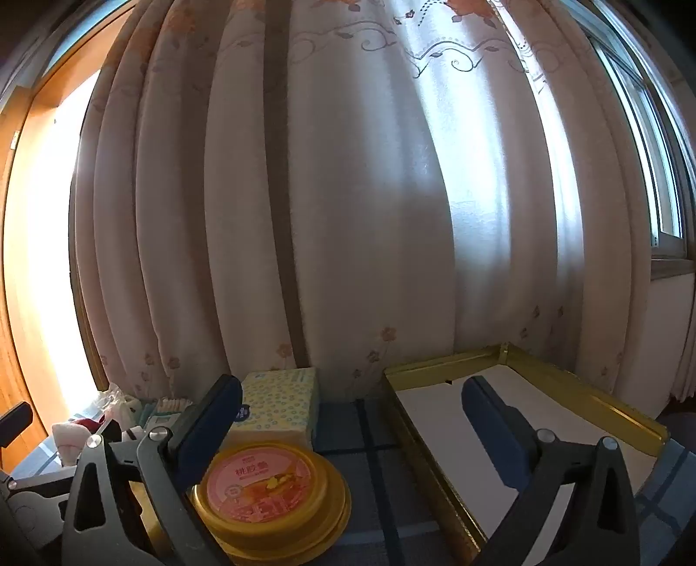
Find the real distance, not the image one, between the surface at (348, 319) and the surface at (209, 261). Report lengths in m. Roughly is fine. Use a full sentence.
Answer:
The vector from the surface at (348, 319) to the surface at (209, 261) has a length of 0.19 meters.
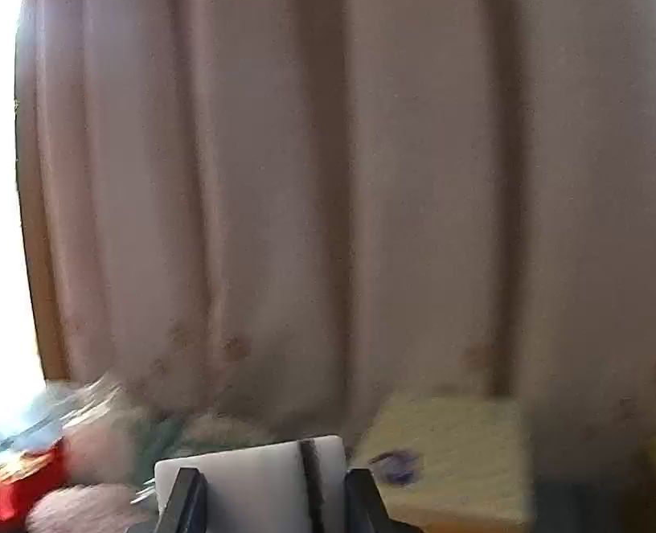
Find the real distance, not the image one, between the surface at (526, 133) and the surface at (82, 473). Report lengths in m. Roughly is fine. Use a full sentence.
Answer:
The vector from the surface at (526, 133) to the surface at (82, 473) has a length of 0.33 meters.
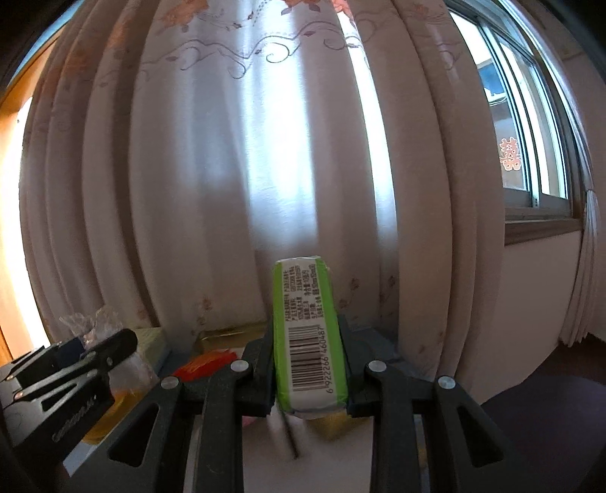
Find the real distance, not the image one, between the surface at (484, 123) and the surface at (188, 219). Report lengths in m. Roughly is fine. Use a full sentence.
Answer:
The vector from the surface at (484, 123) to the surface at (188, 219) has a length of 0.48 meters.
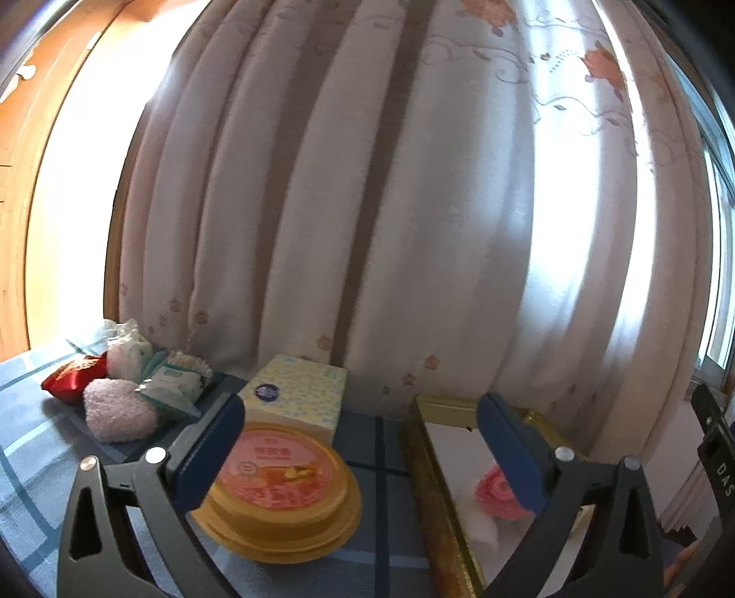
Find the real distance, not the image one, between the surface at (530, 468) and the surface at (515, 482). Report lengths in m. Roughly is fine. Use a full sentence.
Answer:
The vector from the surface at (530, 468) to the surface at (515, 482) has a length of 0.01 meters.
